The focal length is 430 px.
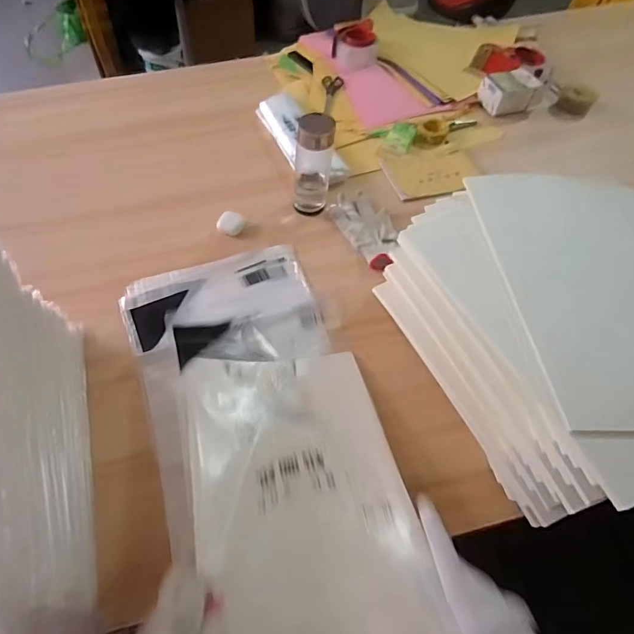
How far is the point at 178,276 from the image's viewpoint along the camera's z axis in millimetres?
758

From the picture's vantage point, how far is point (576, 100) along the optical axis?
107.5cm

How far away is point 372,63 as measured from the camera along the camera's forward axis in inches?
42.05

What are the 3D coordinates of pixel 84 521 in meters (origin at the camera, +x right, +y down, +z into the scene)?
(-0.288, 0.251, 0.518)

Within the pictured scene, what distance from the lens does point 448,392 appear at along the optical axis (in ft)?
2.14

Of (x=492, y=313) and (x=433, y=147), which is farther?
(x=433, y=147)

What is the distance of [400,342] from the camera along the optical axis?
0.69 meters

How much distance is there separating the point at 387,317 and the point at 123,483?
453mm

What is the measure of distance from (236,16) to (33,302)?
8.035ft

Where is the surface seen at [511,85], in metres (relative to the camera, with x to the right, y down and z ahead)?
(0.432, -0.529, 1.011)

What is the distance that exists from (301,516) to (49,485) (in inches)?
10.87

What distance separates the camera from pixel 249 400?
61.1 centimetres

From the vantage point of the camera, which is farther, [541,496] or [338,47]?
[338,47]

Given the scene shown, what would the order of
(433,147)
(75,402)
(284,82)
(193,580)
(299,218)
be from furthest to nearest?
(284,82) → (433,147) → (299,218) → (75,402) → (193,580)

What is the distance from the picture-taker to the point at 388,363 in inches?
27.03

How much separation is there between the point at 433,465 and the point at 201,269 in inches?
18.98

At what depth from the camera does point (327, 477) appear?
1.716ft

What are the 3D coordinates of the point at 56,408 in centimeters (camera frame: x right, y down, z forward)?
(-33.7, 11.8, 52.8)

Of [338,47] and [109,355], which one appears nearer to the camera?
[109,355]

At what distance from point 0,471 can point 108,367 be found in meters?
0.30

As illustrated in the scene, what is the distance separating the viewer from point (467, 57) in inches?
44.31

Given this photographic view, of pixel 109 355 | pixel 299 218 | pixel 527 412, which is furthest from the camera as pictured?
pixel 299 218

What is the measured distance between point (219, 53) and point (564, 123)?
185.8 cm
